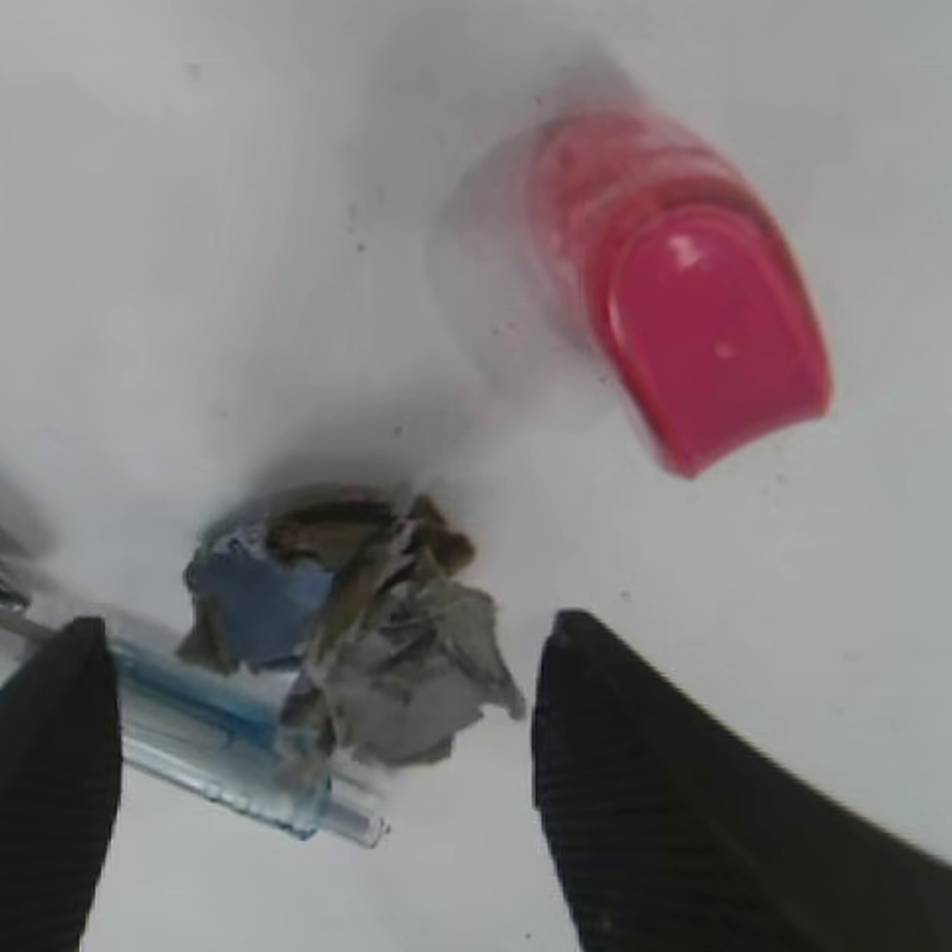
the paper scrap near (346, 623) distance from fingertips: 0.4 cm
